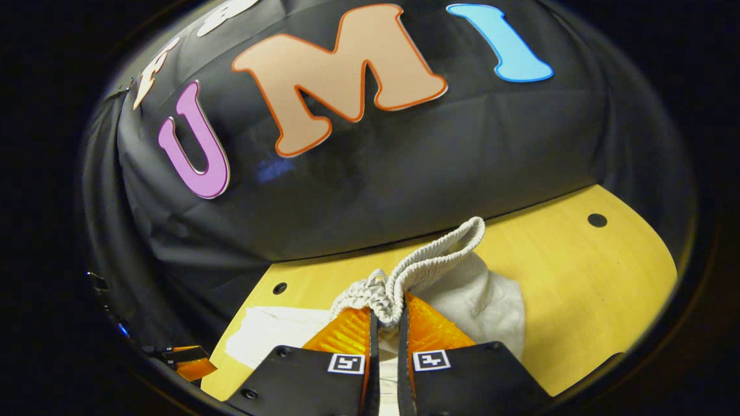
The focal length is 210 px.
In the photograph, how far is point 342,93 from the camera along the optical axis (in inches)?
12.63

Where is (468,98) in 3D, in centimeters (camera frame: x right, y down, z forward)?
(18.3, -23.8, 31.3)

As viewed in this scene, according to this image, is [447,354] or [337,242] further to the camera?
[337,242]

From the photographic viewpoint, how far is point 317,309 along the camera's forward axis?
394mm

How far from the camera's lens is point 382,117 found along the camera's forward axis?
347mm

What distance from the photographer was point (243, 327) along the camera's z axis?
35.8 cm

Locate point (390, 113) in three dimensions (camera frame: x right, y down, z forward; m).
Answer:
(0.035, -0.195, 0.342)

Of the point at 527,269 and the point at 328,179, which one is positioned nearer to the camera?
the point at 527,269

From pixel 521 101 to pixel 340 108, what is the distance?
37.1 centimetres

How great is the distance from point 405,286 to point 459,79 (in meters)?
0.40

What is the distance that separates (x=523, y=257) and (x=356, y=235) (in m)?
0.38

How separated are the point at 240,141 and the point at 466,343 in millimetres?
501

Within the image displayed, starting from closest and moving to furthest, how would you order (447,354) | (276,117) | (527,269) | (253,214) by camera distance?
(447,354), (527,269), (276,117), (253,214)

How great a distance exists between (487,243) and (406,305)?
0.36 metres

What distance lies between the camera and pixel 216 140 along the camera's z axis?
1.141ft

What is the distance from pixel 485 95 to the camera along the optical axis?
0.30 metres

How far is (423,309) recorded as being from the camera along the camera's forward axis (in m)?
0.11

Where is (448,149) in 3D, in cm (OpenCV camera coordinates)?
(14.8, -12.8, 36.5)

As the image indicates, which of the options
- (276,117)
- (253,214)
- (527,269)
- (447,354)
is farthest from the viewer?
(253,214)

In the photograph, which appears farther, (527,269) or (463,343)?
(527,269)

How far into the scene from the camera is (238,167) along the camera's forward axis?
1.303 ft

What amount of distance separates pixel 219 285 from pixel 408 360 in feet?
2.43

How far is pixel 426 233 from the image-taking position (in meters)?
0.48
